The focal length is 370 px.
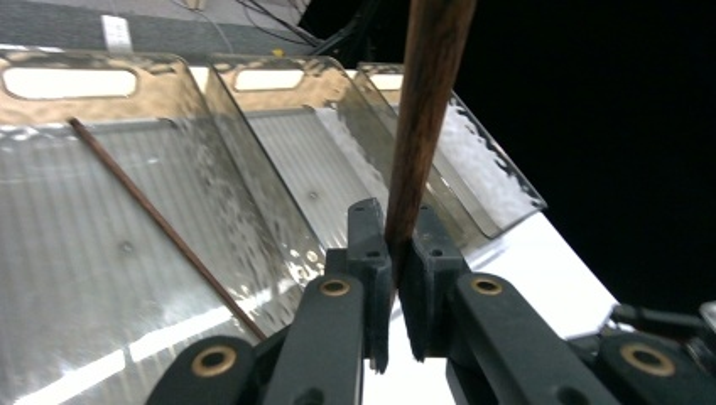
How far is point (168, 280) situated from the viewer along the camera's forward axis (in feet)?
0.910

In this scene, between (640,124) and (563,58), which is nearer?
(640,124)

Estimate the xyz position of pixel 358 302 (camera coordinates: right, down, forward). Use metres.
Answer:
(0.000, 0.018, 0.067)

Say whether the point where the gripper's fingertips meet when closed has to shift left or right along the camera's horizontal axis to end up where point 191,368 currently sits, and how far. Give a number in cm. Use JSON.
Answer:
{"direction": "left", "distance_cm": 3.4}

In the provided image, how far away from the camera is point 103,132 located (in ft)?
1.056

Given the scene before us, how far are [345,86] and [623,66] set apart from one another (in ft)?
2.816

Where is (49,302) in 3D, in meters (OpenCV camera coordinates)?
(-0.201, 0.065, 0.237)

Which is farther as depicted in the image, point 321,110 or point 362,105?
point 321,110

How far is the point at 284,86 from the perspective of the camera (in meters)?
0.422

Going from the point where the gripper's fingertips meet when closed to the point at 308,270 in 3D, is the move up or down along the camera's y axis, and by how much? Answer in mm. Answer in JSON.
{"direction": "down", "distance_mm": 46}

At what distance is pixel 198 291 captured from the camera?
283mm

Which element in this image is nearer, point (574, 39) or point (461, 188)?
point (461, 188)

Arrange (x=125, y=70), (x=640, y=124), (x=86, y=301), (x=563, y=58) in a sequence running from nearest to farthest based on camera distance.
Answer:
(x=86, y=301), (x=125, y=70), (x=640, y=124), (x=563, y=58)

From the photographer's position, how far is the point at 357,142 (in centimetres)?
44.4

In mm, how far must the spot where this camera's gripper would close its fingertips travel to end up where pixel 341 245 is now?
263

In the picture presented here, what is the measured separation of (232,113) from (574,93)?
1.016 m

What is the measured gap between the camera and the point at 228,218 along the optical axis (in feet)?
1.013

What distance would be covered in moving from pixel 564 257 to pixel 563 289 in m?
0.069

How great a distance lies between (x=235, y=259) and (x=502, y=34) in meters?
1.083

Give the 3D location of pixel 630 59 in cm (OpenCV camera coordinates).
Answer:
(68.1, -35.8, 90.6)

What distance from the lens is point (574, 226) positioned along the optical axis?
1.075 metres

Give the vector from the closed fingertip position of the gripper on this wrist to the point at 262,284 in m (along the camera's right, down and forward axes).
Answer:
(-0.083, 0.055, 0.169)

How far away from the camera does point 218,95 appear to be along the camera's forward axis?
0.332 m

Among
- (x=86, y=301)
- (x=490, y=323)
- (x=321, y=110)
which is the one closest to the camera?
(x=490, y=323)

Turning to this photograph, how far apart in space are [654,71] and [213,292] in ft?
3.591

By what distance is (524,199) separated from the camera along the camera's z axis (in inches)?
19.06
